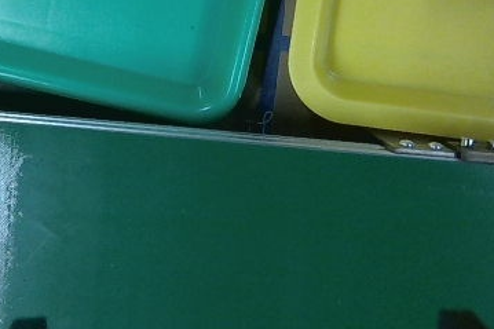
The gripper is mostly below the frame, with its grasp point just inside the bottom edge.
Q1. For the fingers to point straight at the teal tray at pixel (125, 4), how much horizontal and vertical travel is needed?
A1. 2.1 in to the left, 3.5 in up

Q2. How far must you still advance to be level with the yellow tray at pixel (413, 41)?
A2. 9.3 in

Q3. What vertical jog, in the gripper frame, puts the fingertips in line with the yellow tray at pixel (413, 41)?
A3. 2.6 in up

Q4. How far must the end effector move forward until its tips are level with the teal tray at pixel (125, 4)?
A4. 9.6 in

